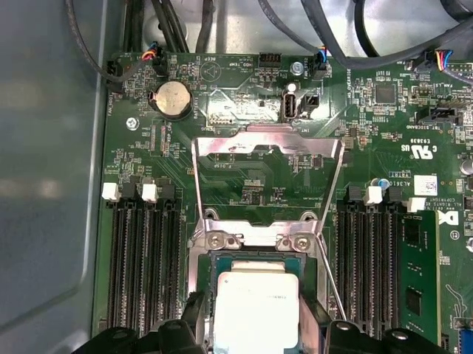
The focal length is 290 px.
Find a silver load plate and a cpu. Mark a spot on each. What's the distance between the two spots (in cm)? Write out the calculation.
Silver load plate: at (266, 139), depth ≈ 16.4 cm
Cpu: at (255, 305), depth ≈ 15.0 cm
Difference across the image ≈ 8.7 cm
Depth difference = 16.4 − 15.0 = 1.4 cm
Straight-line distance = √(difference across the image² + depth difference²) = √(8.7² + 1.4²) = 8.8 cm
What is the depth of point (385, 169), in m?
0.166
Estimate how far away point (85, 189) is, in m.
0.155
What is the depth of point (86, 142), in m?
0.155
